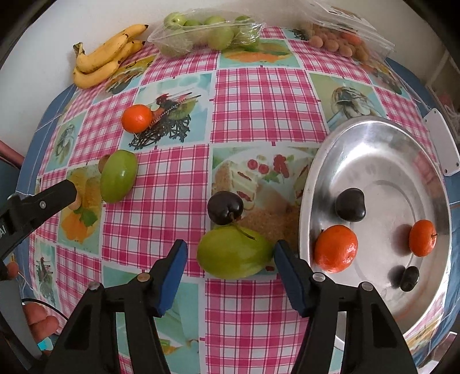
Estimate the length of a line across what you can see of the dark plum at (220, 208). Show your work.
True size ≈ 2.8 cm
Edge pixels: (208, 213), (242, 201)
Size in pixels = √((242 - 208)² + (213 - 201)²) = 36 px
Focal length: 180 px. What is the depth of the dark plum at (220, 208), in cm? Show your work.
Depth = focal length · true size / size in pixels = 180 · 2.8 / 36 = 14.0 cm
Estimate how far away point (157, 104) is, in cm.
19.3
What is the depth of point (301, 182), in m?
0.148
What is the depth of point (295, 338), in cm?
11.1
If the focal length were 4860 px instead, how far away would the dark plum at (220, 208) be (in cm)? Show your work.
Depth = focal length · true size / size in pixels = 4860 · 2.8 / 36 = 378.0 cm
